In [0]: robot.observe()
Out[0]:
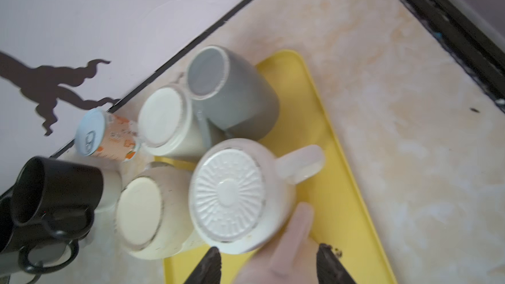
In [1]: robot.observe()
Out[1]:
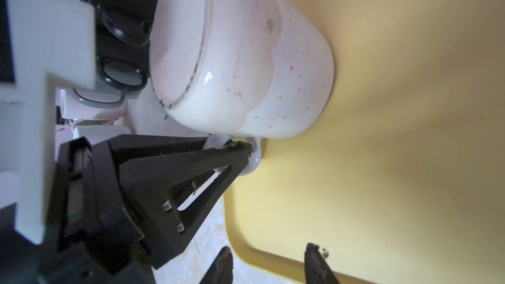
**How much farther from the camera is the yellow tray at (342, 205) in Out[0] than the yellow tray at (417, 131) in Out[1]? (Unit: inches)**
3.8 inches

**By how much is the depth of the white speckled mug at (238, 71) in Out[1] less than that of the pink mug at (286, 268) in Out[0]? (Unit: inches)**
1.9 inches

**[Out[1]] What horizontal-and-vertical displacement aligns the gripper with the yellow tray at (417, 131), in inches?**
3.4 inches to the right; 1.7 inches up

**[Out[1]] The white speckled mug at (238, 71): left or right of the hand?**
left

